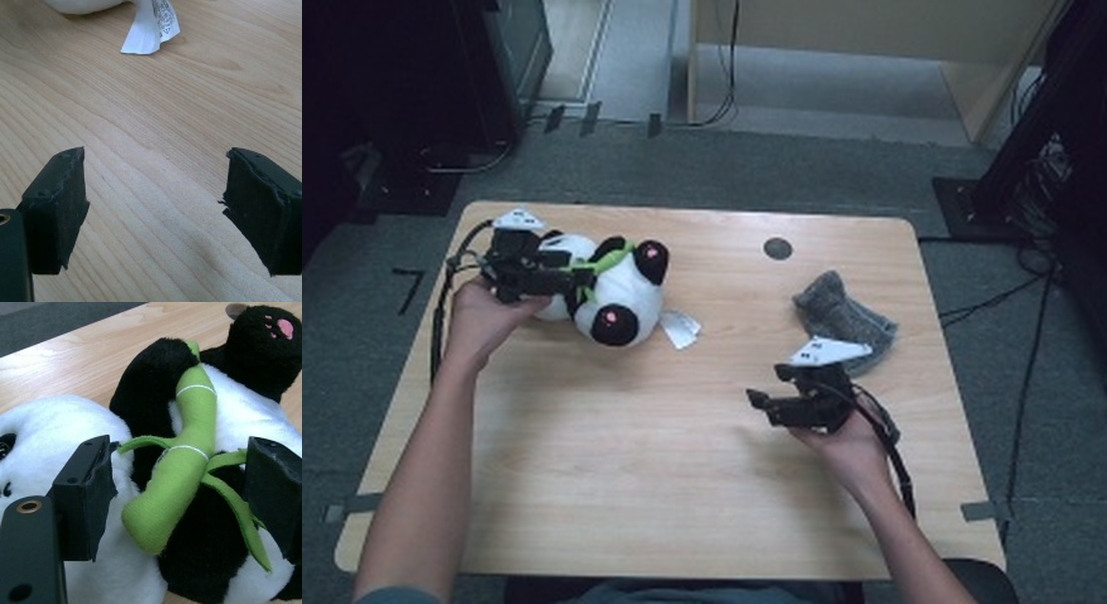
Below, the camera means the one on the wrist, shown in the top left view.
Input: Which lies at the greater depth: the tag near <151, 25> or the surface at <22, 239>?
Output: The tag near <151, 25> lies farther out.
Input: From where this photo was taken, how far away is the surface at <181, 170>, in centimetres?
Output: About 16.3 centimetres.
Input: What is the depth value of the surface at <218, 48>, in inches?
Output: About 8.6 inches.
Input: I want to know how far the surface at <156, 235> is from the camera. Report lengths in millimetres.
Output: Close to 144 millimetres.
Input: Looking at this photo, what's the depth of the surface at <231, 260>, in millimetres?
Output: I'd say 136 millimetres.
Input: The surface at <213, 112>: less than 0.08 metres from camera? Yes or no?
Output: No.
